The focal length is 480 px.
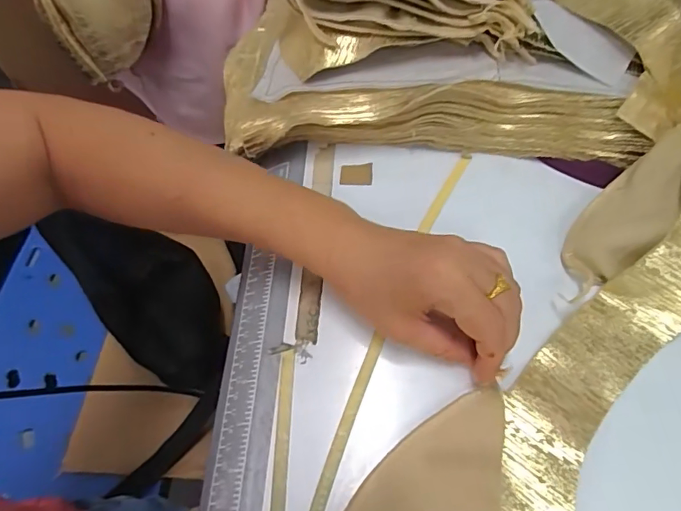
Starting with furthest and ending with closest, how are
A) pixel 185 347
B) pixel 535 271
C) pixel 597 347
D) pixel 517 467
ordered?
pixel 185 347 > pixel 535 271 > pixel 597 347 > pixel 517 467

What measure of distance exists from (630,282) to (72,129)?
35.7 cm

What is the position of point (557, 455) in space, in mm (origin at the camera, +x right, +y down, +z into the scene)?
(124, 114, 269)

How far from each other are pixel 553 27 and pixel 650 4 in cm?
7.6

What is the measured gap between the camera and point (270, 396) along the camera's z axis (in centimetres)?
30.2

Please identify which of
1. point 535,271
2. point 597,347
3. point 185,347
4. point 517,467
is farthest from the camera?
point 185,347

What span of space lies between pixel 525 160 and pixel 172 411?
1.604 ft

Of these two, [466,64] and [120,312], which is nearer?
[466,64]

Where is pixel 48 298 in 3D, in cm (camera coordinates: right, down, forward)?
(-38.7, 5.7, 68.4)

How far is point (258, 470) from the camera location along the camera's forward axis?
28.4 cm

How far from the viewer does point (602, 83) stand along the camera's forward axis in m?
0.353

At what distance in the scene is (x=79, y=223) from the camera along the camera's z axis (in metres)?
0.577

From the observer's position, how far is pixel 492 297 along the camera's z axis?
26.3 cm

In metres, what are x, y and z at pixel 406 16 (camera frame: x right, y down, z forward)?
(0.051, -0.180, 0.359)

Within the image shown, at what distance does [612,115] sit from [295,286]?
0.269 meters

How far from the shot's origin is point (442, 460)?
27.4 centimetres

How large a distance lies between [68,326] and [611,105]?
670 millimetres

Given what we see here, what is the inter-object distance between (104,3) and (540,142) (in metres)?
0.504

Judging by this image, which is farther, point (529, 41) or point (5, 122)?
point (529, 41)

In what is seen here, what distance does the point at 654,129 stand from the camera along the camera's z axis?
0.342 m

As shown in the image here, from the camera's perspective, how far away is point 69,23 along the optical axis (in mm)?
570

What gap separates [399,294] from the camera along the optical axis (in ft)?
0.872

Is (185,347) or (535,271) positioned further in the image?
(185,347)
